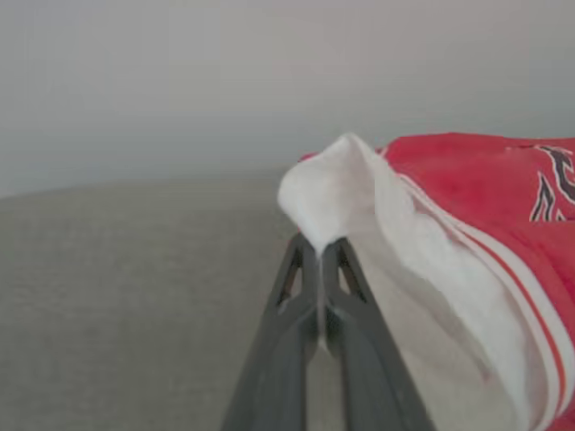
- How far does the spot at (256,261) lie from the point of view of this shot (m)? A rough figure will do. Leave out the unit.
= 0.28
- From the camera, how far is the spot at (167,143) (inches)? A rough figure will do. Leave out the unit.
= 17
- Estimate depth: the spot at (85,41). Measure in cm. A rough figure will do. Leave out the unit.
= 33
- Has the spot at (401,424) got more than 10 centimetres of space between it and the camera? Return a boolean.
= False
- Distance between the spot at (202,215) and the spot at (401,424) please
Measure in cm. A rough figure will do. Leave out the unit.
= 27
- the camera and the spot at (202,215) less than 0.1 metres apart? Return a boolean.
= False
